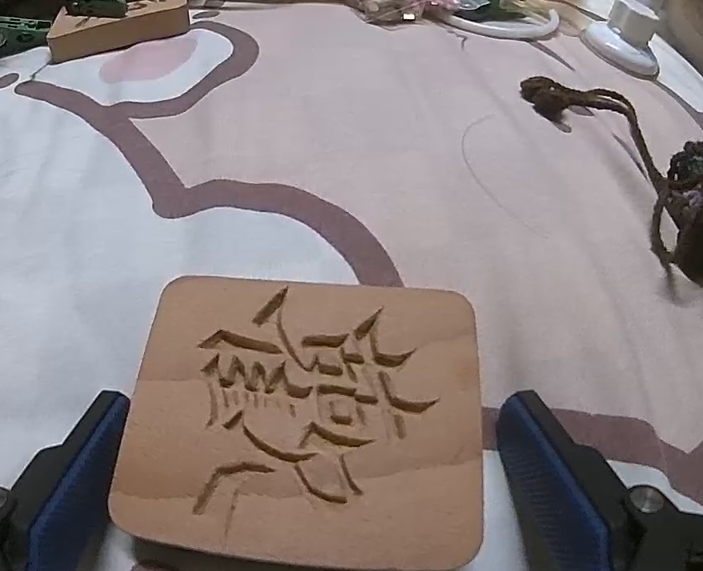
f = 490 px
Give me the depth of the white suction hook near [629, 29]. Use cm. Use a full sentence.

The white suction hook near [629, 29] appears at a camera distance of 22.3 cm.

In terms of distance to the camera, which is greater: the point at [217, 290] or the wooden block near [118, 24]? Use a full sentence.

Of the point at [217, 290] and the wooden block near [118, 24], the more remote from the camera is the wooden block near [118, 24].

please estimate depth for the square wooden coaster near [309, 421]
Use cm. Use a full sentence.

From the viewpoint of this photo, the square wooden coaster near [309, 421] is 9.5 cm away.

Measure how far the point at [217, 290] and the white suction hook near [629, 29] are from each other. Use cm. Use a full sentence.

A straight line from the point at [217, 290] to the white suction hook near [629, 29] would be 26.8 cm long.

Please compare the point at [352, 299] and the point at [674, 238] and say which is nearer to the camera. Use a full sentence.

Out of the point at [352, 299] and the point at [674, 238], closest to the camera is the point at [352, 299].

Figure out whether the point at [290, 289] or the point at [396, 135] is nearer the camera. Use a full sentence.

From the camera's viewpoint, the closer of the point at [396, 135] and the point at [290, 289] is the point at [290, 289].

